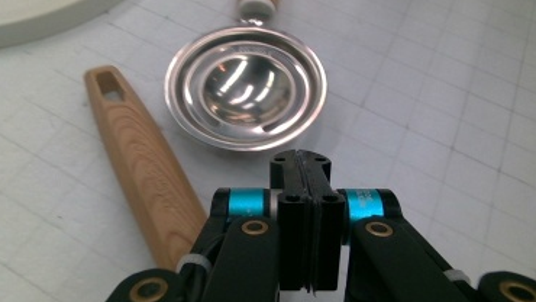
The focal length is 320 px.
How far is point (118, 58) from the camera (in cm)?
16.3
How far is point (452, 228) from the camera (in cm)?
13.6
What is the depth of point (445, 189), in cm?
14.4
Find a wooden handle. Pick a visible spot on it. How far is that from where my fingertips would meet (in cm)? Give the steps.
Where the fingertips would meet: at (293, 182), depth ≈ 11.4 cm
Wooden handle: at (162, 201), depth ≈ 11.6 cm
Forward = object depth - fingertip depth = 11.6 - 11.4 = 0.2 cm
Right of the fingertips ≈ -4.8 cm
Down from the fingertips ≈ 0.7 cm
Distance = √(forward² + right² + down²) = √(0.2² + (-4.8)² + 0.7²) = 4.9 cm
